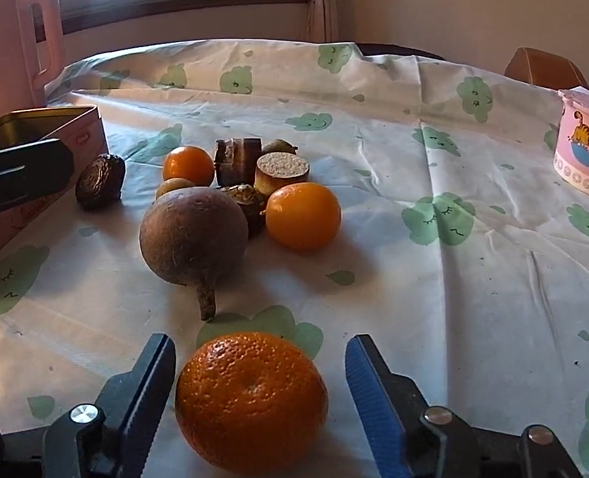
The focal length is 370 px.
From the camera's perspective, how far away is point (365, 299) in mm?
169

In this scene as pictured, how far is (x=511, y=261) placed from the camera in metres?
0.193

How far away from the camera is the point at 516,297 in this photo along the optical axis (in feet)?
0.560

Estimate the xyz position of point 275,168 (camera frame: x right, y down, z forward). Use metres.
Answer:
(-0.011, -0.041, 0.214)

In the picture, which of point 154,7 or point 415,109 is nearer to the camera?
point 415,109

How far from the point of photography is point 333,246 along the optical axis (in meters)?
0.199

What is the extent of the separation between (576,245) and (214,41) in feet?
1.580

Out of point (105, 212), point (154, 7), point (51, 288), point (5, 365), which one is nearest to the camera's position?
point (5, 365)

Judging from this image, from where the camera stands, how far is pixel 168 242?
146 mm

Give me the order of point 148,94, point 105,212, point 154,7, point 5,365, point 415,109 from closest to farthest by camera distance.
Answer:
point 5,365 < point 105,212 < point 415,109 < point 148,94 < point 154,7

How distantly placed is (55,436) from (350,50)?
46.8 cm

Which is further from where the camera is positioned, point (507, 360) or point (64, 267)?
point (64, 267)

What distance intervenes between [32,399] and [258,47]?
0.457 m

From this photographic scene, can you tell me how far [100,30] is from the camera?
1101 mm

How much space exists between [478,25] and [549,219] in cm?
231.2

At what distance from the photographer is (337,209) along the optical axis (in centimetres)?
18.8

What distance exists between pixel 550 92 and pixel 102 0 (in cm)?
149.5

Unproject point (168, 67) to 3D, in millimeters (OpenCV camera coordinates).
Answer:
(-165, -233, 443)

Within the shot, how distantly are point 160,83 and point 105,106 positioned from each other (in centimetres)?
8.6

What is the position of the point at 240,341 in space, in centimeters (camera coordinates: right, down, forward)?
(-1.6, 3.1, 10.8)

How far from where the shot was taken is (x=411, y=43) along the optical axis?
2162 millimetres

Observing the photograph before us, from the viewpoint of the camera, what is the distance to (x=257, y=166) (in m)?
0.214

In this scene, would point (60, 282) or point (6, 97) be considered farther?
point (6, 97)
